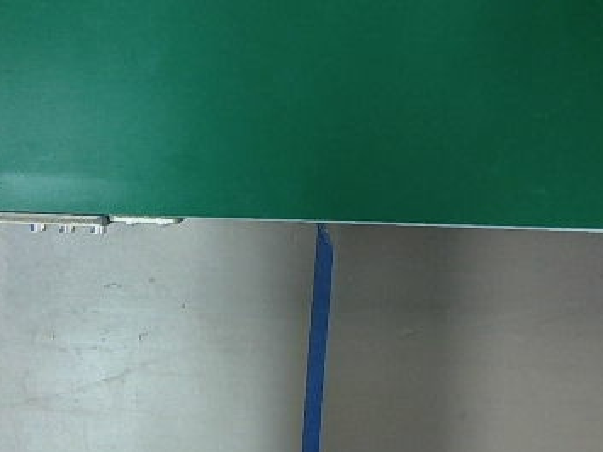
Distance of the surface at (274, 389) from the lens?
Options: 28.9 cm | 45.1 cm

45.1 cm

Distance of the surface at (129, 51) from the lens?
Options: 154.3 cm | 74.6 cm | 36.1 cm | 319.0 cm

36.1 cm

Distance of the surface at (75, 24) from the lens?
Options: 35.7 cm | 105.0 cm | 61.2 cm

35.7 cm

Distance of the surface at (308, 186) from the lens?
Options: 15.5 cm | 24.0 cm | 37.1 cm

37.1 cm

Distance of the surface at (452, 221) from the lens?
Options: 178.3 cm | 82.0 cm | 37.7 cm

37.7 cm

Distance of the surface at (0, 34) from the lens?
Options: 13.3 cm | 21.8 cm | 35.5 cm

35.5 cm

